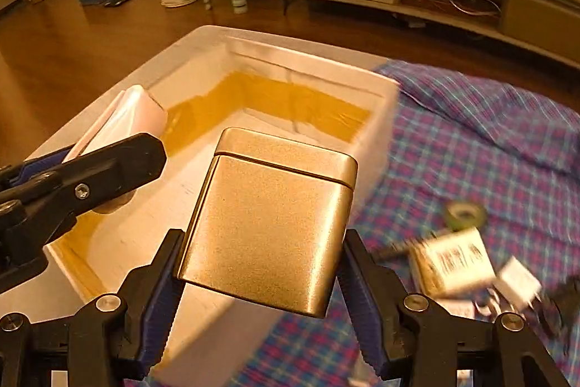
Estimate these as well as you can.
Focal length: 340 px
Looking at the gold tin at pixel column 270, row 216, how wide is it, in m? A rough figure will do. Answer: Somewhere near 0.05 meters.
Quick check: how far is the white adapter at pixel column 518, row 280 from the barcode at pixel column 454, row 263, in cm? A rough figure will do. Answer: 7 centimeters
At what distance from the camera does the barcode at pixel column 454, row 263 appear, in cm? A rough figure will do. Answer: It's roughly 26 centimeters from the lens.
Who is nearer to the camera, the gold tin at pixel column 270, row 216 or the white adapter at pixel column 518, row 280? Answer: The gold tin, I think.
